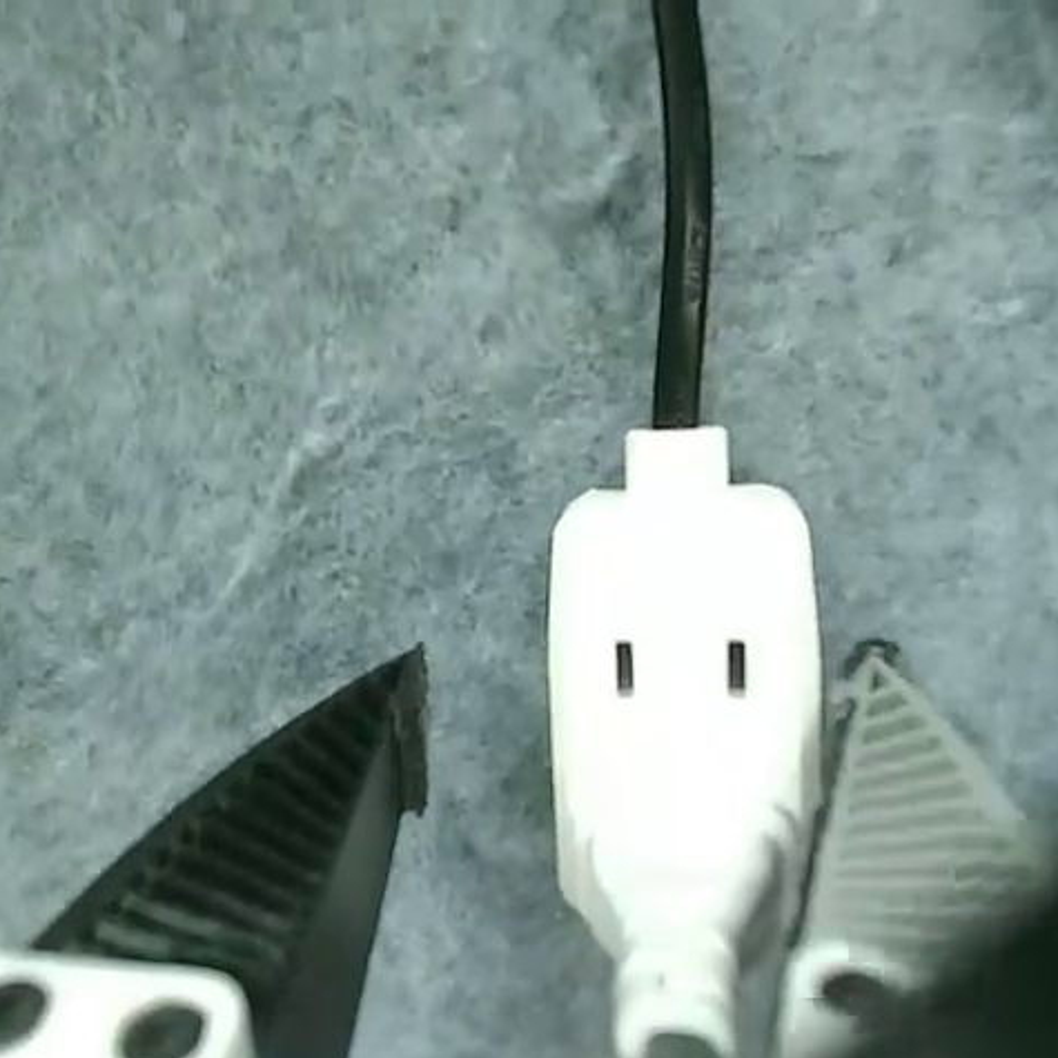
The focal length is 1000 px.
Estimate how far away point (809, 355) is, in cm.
12.1
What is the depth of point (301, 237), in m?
0.122
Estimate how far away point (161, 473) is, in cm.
13.0
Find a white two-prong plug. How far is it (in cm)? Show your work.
Position in the image: (687, 667)
Edges: (553, 748), (820, 748)
Span in the image = 820 − 553 = 267 px
Actual span ≈ 2.8 cm
Distance from the camera = focal length × actual span ÷ span in the image = 1000 × 2.8 ÷ 267 = 10.5 cm
